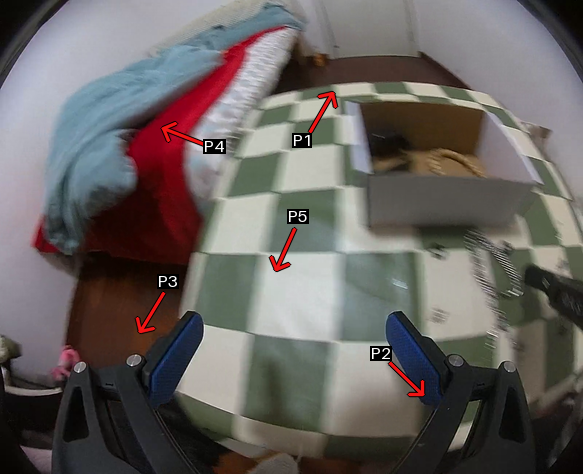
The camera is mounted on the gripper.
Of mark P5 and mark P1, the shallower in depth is mark P5.
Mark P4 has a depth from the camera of 0.387 metres.
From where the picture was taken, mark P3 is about 0.762 metres away.
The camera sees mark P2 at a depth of 0.063 metres.
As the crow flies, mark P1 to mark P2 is 0.463 metres.
